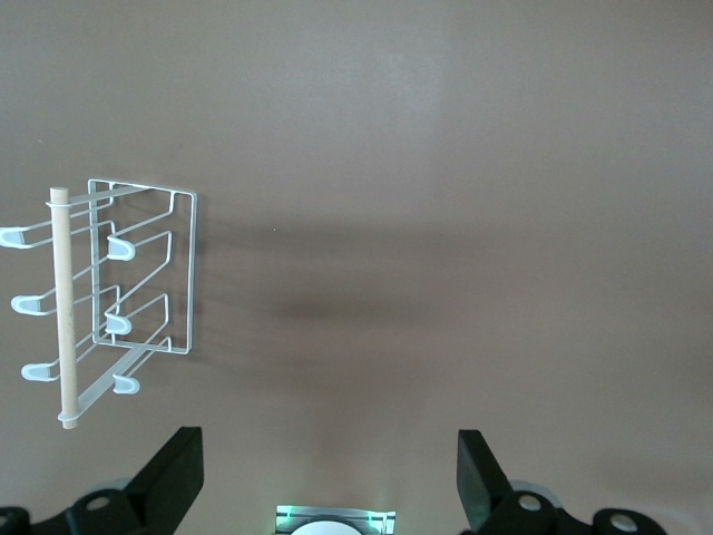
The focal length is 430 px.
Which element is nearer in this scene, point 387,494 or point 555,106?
point 555,106

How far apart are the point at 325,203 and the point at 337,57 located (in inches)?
6.86

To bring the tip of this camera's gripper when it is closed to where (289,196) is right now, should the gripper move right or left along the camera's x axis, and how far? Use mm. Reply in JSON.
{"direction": "left", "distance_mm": 81}

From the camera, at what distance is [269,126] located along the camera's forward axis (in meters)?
0.533

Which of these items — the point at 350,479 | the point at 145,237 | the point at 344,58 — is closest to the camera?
the point at 344,58

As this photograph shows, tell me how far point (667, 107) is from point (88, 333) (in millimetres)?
817

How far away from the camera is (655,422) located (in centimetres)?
66.2

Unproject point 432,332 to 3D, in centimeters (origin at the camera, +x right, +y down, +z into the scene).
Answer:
(10.3, 8.6, 61.4)

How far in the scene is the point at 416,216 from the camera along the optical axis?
567 millimetres

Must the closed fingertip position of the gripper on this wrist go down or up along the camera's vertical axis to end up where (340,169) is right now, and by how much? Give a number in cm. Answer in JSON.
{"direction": "up", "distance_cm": 19.2}

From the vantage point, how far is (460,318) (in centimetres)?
60.8

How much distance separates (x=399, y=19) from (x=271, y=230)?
297 millimetres

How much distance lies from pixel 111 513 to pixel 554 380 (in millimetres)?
650

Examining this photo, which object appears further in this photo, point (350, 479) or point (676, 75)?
point (350, 479)

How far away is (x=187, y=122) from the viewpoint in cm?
53.0

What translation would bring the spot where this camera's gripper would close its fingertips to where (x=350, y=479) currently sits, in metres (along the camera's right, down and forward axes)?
(-0.005, 0.269, 0.522)

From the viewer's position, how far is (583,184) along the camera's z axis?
556 mm

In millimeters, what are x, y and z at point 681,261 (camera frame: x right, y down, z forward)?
(441, -15, 588)

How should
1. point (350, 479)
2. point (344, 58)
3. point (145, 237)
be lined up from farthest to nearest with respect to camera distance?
1. point (350, 479)
2. point (145, 237)
3. point (344, 58)

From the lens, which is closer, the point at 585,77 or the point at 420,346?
the point at 585,77

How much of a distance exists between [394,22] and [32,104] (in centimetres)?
44.9

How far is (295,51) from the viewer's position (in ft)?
1.668

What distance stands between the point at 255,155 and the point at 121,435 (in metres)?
0.476

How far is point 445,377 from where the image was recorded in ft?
2.083

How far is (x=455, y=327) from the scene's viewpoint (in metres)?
0.612

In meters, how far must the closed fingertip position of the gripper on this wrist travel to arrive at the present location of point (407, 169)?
0.436

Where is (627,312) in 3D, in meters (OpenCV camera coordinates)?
(0.380, 0.057, 0.609)
